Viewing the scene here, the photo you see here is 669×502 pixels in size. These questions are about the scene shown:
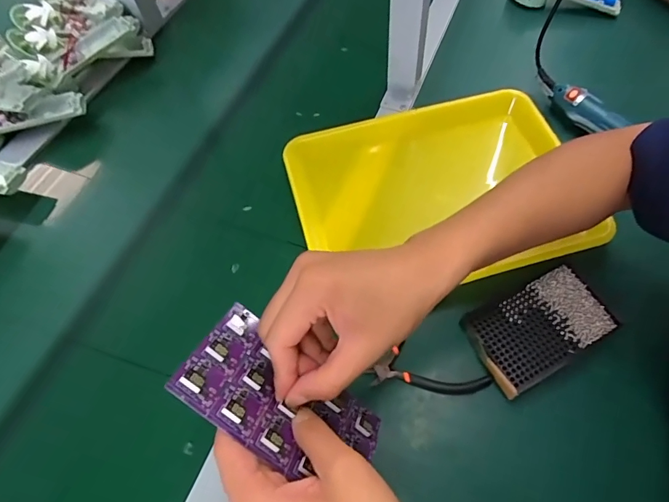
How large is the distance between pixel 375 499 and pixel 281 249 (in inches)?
12.91

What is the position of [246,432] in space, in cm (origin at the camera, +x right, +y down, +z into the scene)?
(-5.1, 10.8, 26.1)

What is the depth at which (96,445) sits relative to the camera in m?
0.459

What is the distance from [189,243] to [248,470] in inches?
13.90

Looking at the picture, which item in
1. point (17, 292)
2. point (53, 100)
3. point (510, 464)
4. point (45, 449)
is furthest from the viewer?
point (53, 100)

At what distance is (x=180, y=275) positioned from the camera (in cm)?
53.4

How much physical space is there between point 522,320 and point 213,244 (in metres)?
0.366

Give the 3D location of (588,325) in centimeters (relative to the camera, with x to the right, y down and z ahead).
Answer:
(25.5, 7.5, 40.7)

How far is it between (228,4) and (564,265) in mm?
579

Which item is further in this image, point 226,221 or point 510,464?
point 226,221

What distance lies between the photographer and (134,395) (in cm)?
48.5

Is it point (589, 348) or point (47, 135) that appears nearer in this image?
point (589, 348)

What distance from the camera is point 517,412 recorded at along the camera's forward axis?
0.394 m

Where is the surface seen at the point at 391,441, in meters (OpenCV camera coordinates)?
(0.055, 0.179, 0.401)

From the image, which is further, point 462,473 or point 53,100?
point 53,100

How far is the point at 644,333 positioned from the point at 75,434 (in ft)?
1.855

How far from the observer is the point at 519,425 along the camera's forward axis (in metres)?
0.391

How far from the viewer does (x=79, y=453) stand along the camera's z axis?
45.1cm

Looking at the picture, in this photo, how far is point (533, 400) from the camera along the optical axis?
15.49 inches

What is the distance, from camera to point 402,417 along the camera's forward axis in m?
0.408

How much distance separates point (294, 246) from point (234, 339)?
221 millimetres

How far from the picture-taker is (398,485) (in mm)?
385

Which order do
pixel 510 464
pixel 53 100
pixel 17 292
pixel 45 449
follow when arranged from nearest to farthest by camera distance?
pixel 510 464 < pixel 45 449 < pixel 17 292 < pixel 53 100
